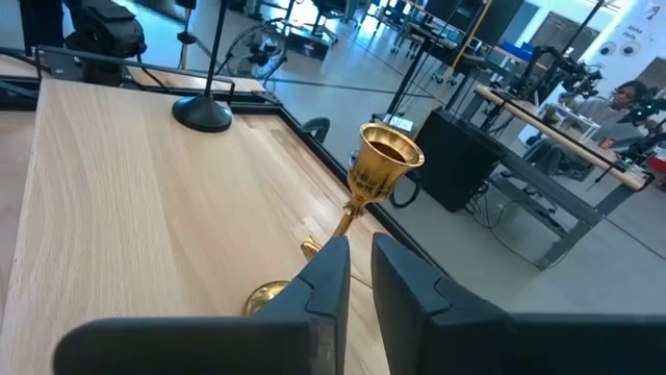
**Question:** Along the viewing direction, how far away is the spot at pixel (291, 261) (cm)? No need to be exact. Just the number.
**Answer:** 29

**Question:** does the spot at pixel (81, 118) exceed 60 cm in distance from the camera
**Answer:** no

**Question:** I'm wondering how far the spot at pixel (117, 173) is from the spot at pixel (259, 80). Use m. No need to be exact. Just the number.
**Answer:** 2.95

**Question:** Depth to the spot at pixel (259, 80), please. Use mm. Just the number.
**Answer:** 3035

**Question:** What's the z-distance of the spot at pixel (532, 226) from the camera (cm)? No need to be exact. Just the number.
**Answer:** 303

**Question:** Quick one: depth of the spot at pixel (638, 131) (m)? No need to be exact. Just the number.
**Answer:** 2.37

